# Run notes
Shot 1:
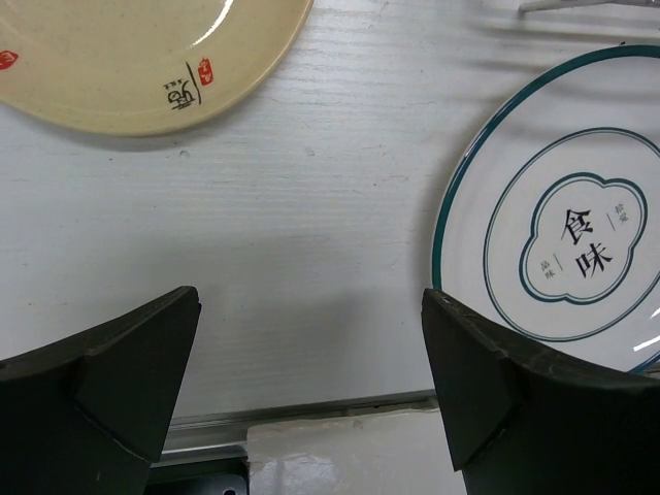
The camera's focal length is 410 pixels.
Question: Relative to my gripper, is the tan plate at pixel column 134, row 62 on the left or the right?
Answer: Left, judging by the image.

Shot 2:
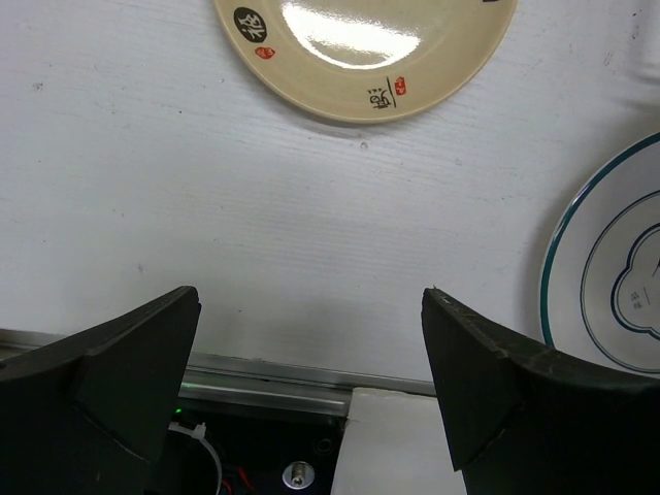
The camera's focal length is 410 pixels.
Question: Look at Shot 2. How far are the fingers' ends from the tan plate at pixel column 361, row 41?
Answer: Around 0.138 m, I'd say.

